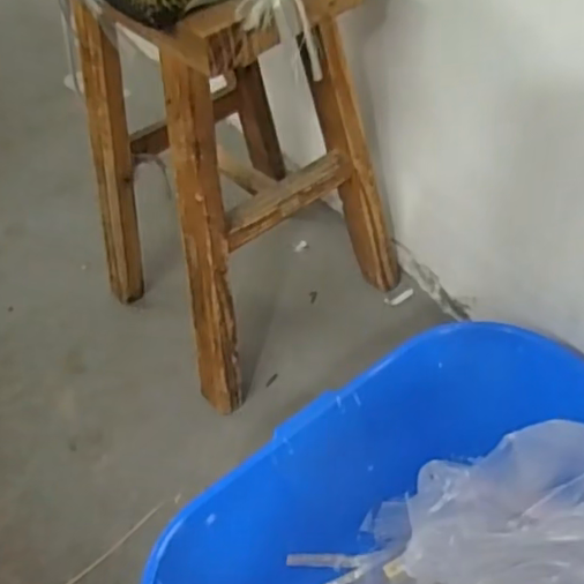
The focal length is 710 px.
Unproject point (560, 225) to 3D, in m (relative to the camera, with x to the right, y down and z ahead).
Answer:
(0.280, -0.068, 0.745)

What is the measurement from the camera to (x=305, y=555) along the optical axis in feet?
2.42

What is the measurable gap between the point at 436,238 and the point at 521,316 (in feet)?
0.53

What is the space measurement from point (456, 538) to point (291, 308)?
0.50 meters

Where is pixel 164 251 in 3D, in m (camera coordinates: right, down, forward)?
(-0.194, -0.060, 1.088)

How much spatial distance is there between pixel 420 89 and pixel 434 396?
354 mm

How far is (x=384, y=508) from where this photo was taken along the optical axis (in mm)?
783

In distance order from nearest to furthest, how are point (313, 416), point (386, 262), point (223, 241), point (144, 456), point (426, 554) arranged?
point (426, 554) → point (313, 416) → point (223, 241) → point (144, 456) → point (386, 262)

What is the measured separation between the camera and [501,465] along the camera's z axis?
0.61 m

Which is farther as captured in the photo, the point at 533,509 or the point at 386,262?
the point at 386,262

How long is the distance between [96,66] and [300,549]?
574mm

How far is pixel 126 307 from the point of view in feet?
3.52

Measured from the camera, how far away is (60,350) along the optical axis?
1037 millimetres

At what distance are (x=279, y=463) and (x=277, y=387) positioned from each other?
25.2cm

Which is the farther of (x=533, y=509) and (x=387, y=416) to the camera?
(x=387, y=416)

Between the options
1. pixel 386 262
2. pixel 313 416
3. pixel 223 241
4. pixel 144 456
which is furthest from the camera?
pixel 386 262

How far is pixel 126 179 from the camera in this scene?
920 millimetres

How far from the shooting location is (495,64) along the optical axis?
72.1 centimetres

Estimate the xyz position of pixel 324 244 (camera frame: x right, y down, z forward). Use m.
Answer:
(0.052, -0.074, 1.131)

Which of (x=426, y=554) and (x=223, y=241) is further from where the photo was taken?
(x=223, y=241)

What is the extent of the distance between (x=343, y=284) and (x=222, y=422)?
0.29 m

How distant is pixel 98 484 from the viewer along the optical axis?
0.87 metres

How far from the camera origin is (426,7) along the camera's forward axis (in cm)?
77.0
